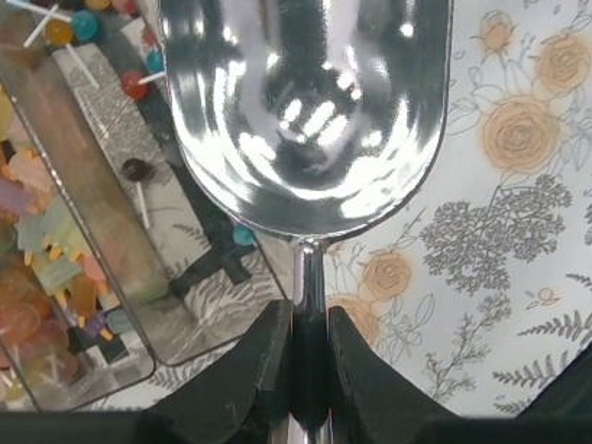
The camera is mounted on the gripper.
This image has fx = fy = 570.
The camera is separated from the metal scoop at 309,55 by 123 millimetres.
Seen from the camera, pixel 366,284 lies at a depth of 332 millimetres.
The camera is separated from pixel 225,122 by 128 millimetres.
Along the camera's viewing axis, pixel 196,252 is 346 millimetres out.
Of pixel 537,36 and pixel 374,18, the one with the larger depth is pixel 537,36.
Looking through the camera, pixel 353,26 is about 121 millimetres away.
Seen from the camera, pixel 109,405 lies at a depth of 374 millimetres.
